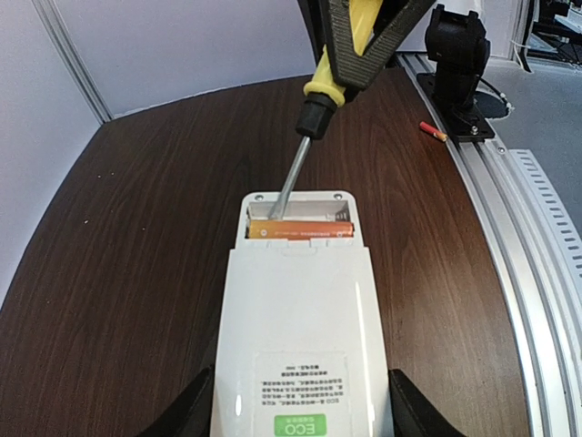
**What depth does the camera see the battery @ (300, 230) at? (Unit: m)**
0.122 metres.

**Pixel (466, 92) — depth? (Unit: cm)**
Around 37.3 centimetres.

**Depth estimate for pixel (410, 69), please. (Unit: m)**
Depth: 0.508 metres.

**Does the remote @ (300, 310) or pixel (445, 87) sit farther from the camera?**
I think pixel (445, 87).

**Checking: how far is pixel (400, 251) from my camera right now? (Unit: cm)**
28.8 centimetres from the camera.

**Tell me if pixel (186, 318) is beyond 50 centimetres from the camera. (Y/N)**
N

